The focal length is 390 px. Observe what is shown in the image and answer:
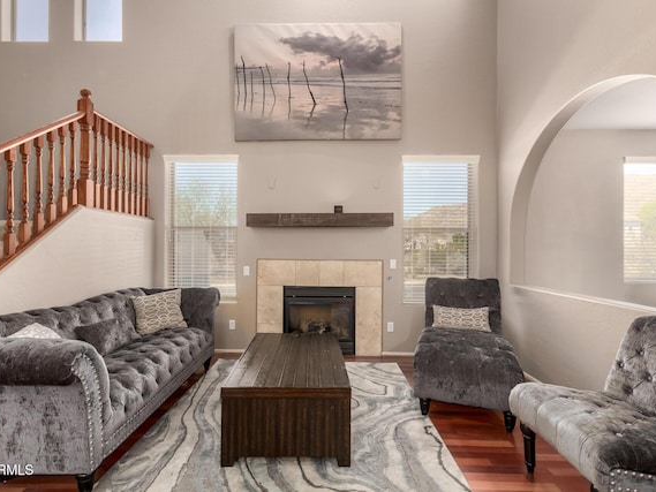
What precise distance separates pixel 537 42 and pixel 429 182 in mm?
1779

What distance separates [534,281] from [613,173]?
5.98 ft

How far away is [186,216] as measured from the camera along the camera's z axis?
4.89m

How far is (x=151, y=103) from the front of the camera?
4.81 metres

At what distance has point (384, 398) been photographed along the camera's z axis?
3.35m

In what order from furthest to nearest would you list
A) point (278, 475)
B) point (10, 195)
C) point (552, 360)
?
point (552, 360) → point (10, 195) → point (278, 475)

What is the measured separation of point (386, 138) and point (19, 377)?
4.20 meters

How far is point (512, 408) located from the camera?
2378 mm

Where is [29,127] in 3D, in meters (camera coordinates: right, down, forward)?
(-3.74, -1.49, 4.75)

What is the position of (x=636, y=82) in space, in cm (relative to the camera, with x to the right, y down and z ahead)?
(266, -141, 337)

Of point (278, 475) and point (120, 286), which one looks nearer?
point (278, 475)

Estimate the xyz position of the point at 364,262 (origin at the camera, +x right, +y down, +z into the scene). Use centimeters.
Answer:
(46, 20, 478)

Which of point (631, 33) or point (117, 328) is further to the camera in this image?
point (117, 328)

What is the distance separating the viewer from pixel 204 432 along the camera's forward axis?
2679 mm

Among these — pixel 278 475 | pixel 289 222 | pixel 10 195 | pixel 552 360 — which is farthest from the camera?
pixel 289 222

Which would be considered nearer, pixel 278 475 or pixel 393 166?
pixel 278 475

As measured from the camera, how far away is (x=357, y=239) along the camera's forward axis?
481 cm

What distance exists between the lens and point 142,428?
275cm

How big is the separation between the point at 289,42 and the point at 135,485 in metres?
4.68

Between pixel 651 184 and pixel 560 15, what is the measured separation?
120 inches

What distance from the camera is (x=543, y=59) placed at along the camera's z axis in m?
3.72

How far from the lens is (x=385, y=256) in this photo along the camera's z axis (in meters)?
4.82

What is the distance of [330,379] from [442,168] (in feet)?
11.0
